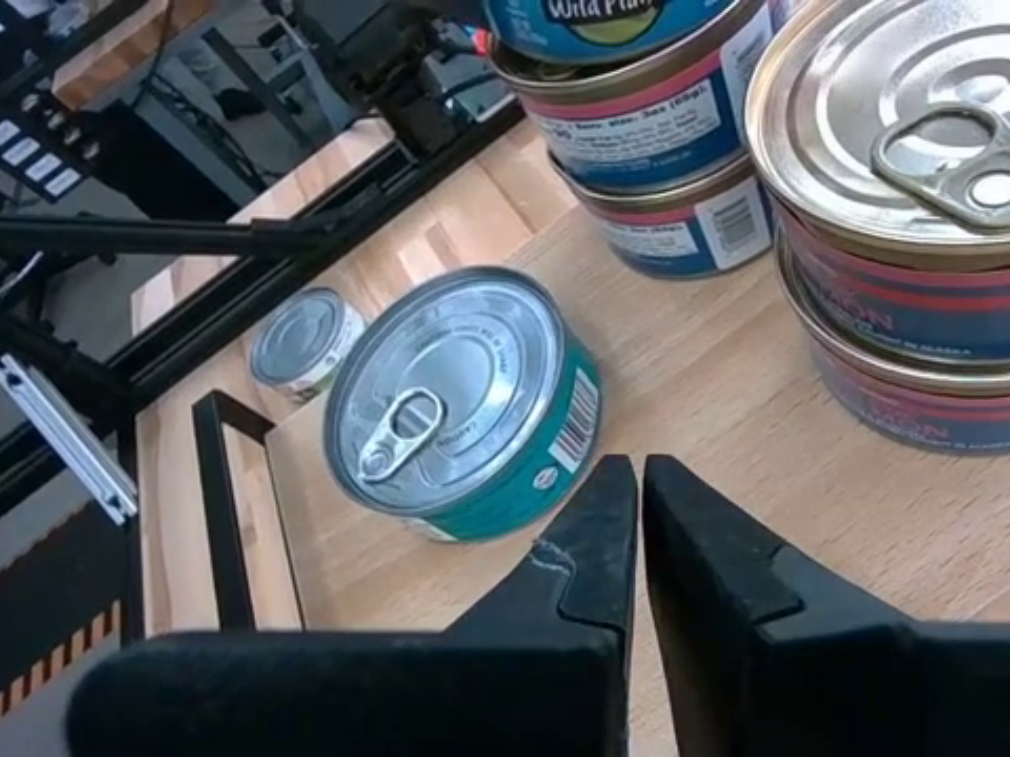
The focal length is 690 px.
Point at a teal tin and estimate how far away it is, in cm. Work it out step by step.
Pixel: (463, 411)
Endpoints: (346, 491), (574, 337)
Size in the image = sqrt((574 - 346)^2 + (491 - 337)^2) = 275 px
Actual size ≈ 8.3 cm
Depth = focal length * actual size / size in the image = 690 * 8.3 / 275 = 20.8 cm
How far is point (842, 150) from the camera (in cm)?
12.4
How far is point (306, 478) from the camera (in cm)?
25.7
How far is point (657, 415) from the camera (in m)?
0.21
